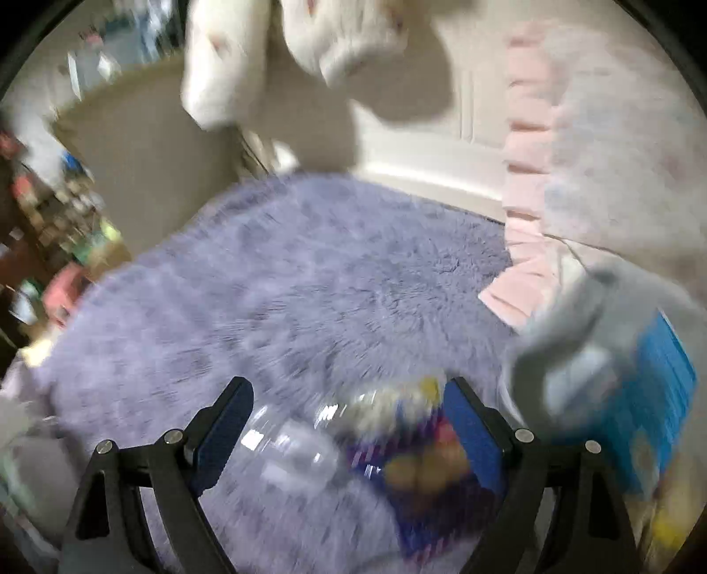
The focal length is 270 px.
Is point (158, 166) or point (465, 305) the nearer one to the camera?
point (465, 305)

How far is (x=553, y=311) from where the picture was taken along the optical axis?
10.1cm

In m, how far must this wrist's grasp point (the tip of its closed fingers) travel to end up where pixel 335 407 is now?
0.06

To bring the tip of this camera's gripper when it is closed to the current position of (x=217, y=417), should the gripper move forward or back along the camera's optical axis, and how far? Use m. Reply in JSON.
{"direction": "back", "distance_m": 0.052}

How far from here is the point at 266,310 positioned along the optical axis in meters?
0.24

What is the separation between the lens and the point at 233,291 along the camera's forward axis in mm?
267

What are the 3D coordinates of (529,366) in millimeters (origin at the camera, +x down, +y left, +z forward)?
(27, -81, 102)

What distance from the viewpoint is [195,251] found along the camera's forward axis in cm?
32.4

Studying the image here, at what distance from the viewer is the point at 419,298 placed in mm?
225

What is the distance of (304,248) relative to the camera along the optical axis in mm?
296

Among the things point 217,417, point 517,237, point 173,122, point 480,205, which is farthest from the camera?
point 173,122

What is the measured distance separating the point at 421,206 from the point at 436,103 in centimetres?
14.0

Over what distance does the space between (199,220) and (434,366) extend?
0.39m

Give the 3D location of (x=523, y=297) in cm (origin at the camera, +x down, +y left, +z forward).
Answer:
(-0.7, -14.2, 18.9)

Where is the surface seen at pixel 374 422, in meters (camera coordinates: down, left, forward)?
(0.068, -0.014, 0.149)

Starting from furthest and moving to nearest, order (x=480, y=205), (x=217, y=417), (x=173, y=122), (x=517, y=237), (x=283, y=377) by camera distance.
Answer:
(x=173, y=122) → (x=480, y=205) → (x=517, y=237) → (x=283, y=377) → (x=217, y=417)

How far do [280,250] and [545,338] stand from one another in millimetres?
274

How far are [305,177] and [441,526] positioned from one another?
463 millimetres

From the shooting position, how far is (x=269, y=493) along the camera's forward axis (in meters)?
0.14

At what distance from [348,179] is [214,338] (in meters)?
0.30

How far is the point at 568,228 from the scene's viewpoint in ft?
0.56

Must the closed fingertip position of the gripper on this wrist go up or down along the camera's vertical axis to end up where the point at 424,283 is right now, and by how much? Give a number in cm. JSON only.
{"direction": "up", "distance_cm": 5.7}

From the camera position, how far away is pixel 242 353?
0.22 m

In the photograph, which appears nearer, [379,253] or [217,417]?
[217,417]

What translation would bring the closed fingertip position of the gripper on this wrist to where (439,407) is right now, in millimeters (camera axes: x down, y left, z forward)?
(20, -49, 10)

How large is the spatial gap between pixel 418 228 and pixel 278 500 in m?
0.29

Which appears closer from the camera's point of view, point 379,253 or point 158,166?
point 379,253
